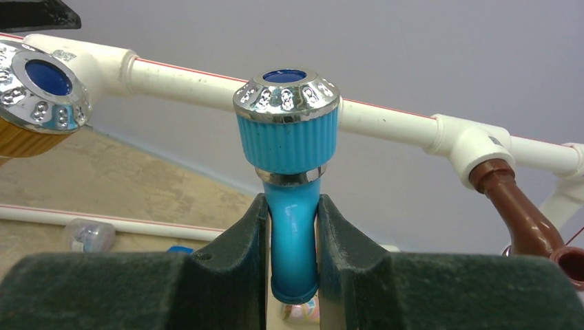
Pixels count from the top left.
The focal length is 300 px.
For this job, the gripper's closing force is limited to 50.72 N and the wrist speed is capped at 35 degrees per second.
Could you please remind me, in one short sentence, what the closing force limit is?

The gripper's closing force is limited to 50.72 N.

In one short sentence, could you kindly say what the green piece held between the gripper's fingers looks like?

The piece between the fingers is actually blue rather than green, with a ribbed section and a shiny silver collar.

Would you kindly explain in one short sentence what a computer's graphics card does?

A graphics card processes and renders the images shown on a computer's display.

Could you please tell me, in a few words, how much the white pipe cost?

Can't tell from the photo.

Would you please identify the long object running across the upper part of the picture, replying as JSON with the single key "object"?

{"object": "white pipe"}

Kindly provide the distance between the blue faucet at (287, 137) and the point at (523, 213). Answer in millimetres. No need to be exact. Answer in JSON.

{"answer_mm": 172}

